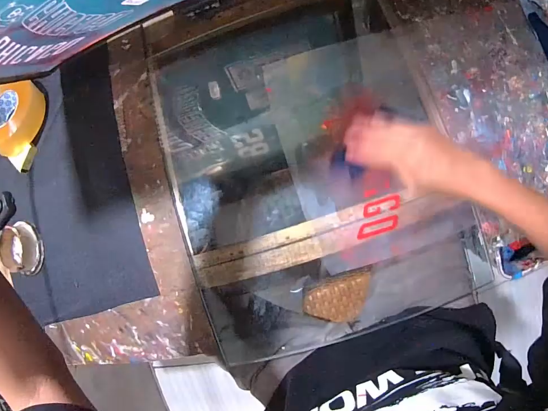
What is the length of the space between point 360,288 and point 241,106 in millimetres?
437

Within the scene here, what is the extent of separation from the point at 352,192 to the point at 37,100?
0.576 m

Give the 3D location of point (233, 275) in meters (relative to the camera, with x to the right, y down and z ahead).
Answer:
(-0.058, 0.100, 0.493)

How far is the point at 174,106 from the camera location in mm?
694

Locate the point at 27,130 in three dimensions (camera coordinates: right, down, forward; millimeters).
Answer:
(-455, -119, 514)

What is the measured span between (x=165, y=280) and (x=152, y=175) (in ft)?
0.519

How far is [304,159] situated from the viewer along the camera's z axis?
461mm

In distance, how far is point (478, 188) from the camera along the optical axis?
14.44 inches

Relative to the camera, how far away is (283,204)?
1.539 ft

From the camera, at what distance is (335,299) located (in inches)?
25.18

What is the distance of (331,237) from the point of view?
1.522ft

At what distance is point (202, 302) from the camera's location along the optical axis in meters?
0.488

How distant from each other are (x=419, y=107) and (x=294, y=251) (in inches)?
10.44

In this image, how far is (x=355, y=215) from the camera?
1.496ft

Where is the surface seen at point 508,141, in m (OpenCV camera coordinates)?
(0.336, -0.083, 0.416)

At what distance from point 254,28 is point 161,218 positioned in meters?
0.361

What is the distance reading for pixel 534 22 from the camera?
40.6 cm
